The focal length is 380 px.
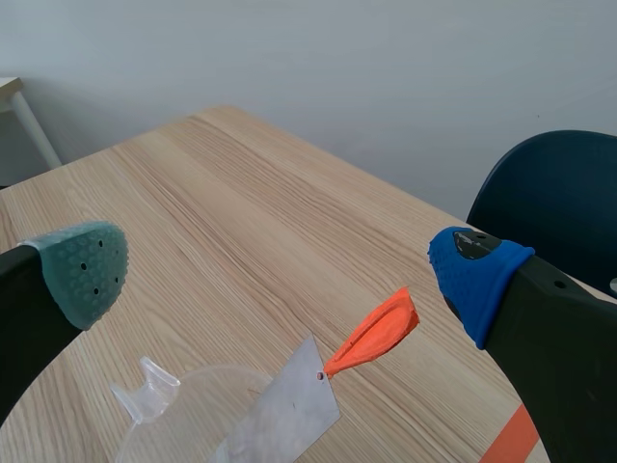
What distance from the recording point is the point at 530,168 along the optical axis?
1.436 ft

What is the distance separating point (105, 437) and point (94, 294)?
0.858ft

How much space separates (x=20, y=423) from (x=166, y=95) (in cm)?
61.7

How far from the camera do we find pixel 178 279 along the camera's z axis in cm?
40.6

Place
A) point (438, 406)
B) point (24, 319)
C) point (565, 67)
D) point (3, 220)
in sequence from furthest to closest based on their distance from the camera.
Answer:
point (565, 67)
point (3, 220)
point (438, 406)
point (24, 319)

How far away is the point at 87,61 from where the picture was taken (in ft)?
2.318

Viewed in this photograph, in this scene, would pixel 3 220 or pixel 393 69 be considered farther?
pixel 393 69

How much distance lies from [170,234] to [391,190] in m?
0.286

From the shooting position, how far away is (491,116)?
66.3 centimetres

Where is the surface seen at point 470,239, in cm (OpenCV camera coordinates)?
(4.2, 0.3, 10.0)

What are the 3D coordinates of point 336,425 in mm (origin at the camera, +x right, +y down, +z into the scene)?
(17, 147, 281)

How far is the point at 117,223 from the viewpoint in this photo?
1.601 ft

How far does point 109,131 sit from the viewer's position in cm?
81.2

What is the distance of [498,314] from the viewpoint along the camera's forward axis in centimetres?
9.1

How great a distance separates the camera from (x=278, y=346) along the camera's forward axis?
0.336 metres

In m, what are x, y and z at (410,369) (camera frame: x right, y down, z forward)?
(0.079, 0.116, 0.310)

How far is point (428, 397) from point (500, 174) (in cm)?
29.4

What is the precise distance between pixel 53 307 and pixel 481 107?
0.712m

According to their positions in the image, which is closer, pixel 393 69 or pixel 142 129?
pixel 393 69

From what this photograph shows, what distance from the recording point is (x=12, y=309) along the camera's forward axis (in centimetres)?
7.4

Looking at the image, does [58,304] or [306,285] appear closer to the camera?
[58,304]

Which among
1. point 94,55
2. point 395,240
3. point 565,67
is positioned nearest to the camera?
point 395,240

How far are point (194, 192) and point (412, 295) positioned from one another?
329 millimetres
